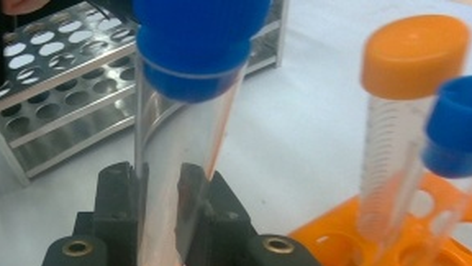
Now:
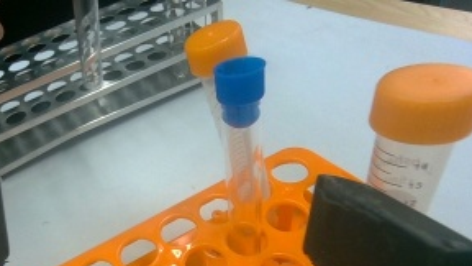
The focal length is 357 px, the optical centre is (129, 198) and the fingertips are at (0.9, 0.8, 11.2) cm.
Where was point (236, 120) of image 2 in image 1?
[448, 167]
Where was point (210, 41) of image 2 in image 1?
[420, 50]
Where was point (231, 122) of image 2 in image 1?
[437, 166]
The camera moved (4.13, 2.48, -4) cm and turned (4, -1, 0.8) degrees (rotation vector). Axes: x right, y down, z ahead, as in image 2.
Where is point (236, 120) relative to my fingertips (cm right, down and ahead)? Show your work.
In image 1: (448, 167)
Lens distortion: small
Without the rotation = (448, 167) rotated by (-4, 1, -0.8) degrees = (458, 187)
Parallax in x = 458 - 236 = 222 px
Pixels from centre = 458 - 129 = 329 px
Depth = (focal length * move right - pixels from centre * move ahead) / parallax = (357 * 4.13 - 329 * (-4)) / 222 = (1474.41 - (-1316)) / 222 = 2790.41 / 222 = 12.6 cm
Right of the camera = (x - centre x) * depth / focal length = (236 - 129) * 12.6 / 357 = 3.8 cm
Down from the camera = (y - centre y) * depth / focal length = (120 - 198) * 12.6 / 357 = -2.8 cm
Offset = (right, down, depth) - fingertips = (3.8, -2.8, 12.6) - (0.9, 0.8, 11.2) = (2.9, -3.6, 1.4) cm
Between the fingers? no
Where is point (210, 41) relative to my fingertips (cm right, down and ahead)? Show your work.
In image 1: (420, 50)
Lens distortion: small
Without the rotation = (420, 50) rotated by (-4, 1, -0.8) degrees = (421, 73)
Parallax in x = 421 - 210 = 211 px
Pixels from centre = 421 - 129 = 292 px
Depth = (focal length * move right - pixels from centre * move ahead) / parallax = (357 * 4.13 - 292 * (-4)) / 211 = (1474.41 - (-1168)) / 211 = 2642.41 / 211 = 12.5 cm
Right of the camera = (x - centre x) * depth / focal length = (210 - 129) * 12.5 / 357 = 2.8 cm
Down from the camera = (y - centre y) * depth / focal length = (41 - 198) * 12.5 / 357 = -5.5 cm
Offset = (right, down, depth) - fingertips = (2.8, -5.5, 12.5) - (0.9, 0.8, 11.2) = (1.9, -6.3, 1.3) cm
Between the fingers? no
